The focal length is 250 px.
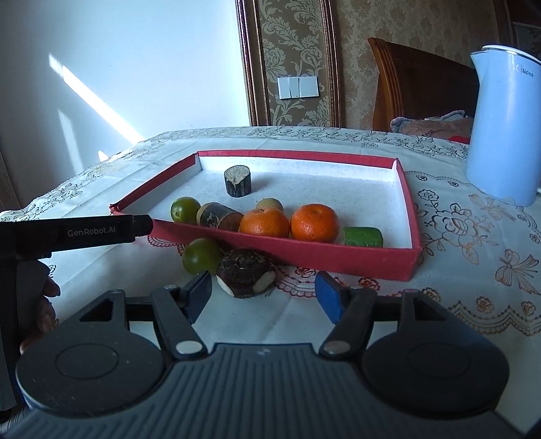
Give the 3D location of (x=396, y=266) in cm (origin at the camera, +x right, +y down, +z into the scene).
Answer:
(10.0, 4.0, 16.7)

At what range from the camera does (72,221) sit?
12.2 centimetres

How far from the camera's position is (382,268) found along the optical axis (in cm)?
17.2

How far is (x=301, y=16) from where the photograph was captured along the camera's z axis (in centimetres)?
78.9

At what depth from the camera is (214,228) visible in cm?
20.8

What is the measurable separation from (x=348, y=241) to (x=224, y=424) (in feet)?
0.54

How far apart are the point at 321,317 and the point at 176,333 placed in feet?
0.40

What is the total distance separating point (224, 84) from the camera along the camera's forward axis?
2.948 ft

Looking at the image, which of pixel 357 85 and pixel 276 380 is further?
pixel 357 85

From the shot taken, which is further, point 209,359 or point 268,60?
point 268,60

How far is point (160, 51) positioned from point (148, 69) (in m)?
0.09

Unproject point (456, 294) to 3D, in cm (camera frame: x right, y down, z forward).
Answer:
(15.3, 6.4, 14.8)

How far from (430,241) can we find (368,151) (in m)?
0.27

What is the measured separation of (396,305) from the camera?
0.08m

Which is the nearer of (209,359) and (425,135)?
(209,359)

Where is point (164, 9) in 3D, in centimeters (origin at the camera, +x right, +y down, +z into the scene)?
(-38.6, -80.5, 69.1)

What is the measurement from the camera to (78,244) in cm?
12.5

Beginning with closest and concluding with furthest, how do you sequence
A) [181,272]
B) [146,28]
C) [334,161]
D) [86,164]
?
[181,272] < [334,161] < [146,28] < [86,164]

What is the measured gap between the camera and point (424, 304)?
7.0 cm

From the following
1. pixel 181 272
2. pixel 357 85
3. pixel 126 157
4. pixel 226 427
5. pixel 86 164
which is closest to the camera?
pixel 226 427

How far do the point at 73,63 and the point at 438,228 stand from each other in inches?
49.05

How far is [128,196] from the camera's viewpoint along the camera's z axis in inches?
11.71

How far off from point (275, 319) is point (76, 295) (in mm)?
190
